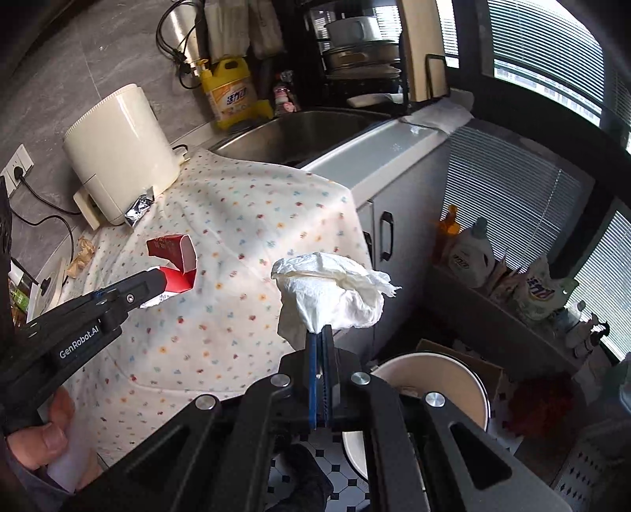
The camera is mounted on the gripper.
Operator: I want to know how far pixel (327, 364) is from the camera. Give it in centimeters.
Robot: 8.7 centimeters
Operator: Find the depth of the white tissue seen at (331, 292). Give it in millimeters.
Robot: 124 millimeters
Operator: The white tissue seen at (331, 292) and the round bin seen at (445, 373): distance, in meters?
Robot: 0.362 meters
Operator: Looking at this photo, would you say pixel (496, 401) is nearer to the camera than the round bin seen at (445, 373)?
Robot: no
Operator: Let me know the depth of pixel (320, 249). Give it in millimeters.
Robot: 280 millimeters
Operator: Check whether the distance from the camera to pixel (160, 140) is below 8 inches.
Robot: no
